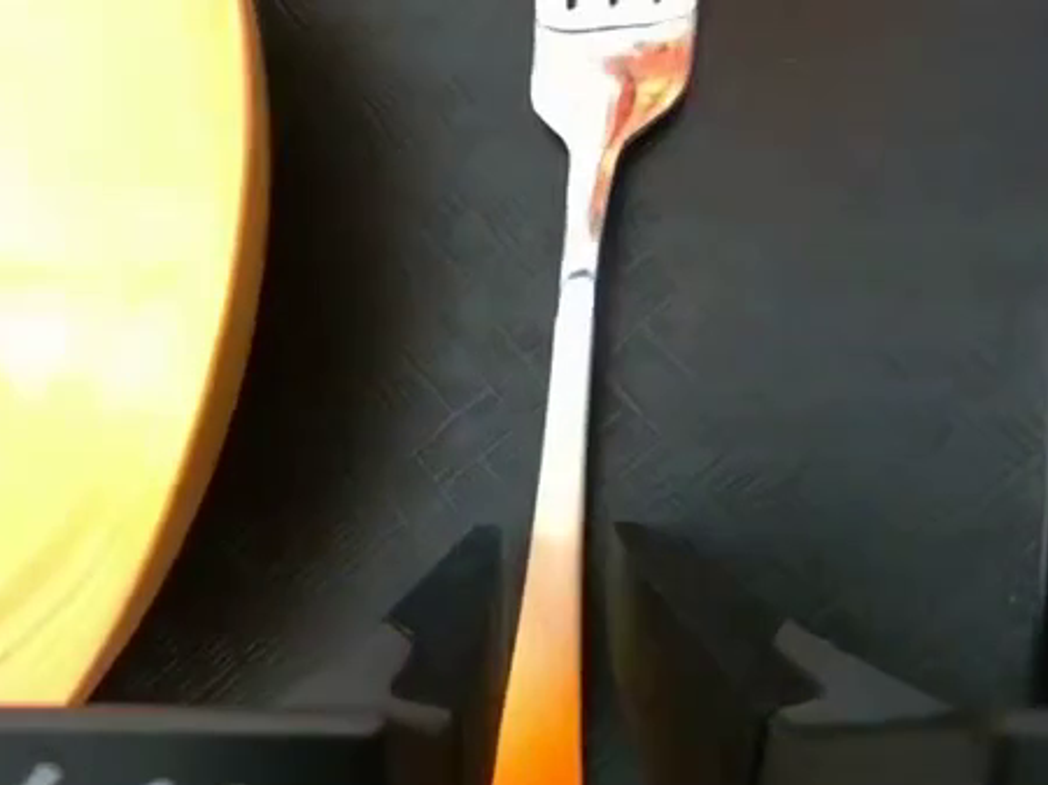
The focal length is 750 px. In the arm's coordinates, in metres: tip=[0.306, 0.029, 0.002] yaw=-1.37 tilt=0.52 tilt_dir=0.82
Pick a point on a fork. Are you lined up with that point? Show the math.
Fork: at (574, 350)
Spot straight below the gripper: (559, 549)
Offset right in the image ~ 0.002 m
Offset up in the image ~ 0.029 m
Image right, in the arm's axes = (cos(yaw), sin(yaw)) = (cos(-1.37), sin(-1.37)) = (0.199, -0.980)
Image up, in the arm's axes = (-sin(yaw), cos(yaw)) = (0.980, 0.199)
Move = offset right * image right + offset up * image up = 0.002 * (0.199, -0.980) + 0.029 * (0.980, 0.199) = (0.029, 0.004) m
Target = tip + move = (0.306, 0.029) + (0.029, 0.004) = (0.335, 0.033) m
Distance to move = sqrt(0.029**2 + 0.004**2) = 0.029 m
Lined up (within 0.02 m)? 0.029 >= 0.02, so no
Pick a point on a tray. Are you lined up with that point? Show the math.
Tray: at (825, 350)
Spot straight below the gripper: (559, 549)
Offset right in the image ~ 0.038 m
Offset up in the image ~ 0.029 m
Image right, in the arm's axes = (cos(yaw), sin(yaw)) = (cos(-1.37), sin(-1.37)) = (0.199, -0.980)
Image up, in the arm's axes = (-sin(yaw), cos(yaw)) = (0.980, 0.199)
Move = offset right * image right + offset up * image up = 0.038 * (0.199, -0.980) + 0.029 * (0.980, 0.199) = (0.036, -0.031) m
Target = tip + move = (0.306, 0.029) + (0.036, -0.031) = (0.342, -0.002) m
Distance to move = sqrt(0.036**2 + (-0.031)**2) = 0.048 m
Lined up (within 0.02 m)? 0.048 >= 0.02, so no
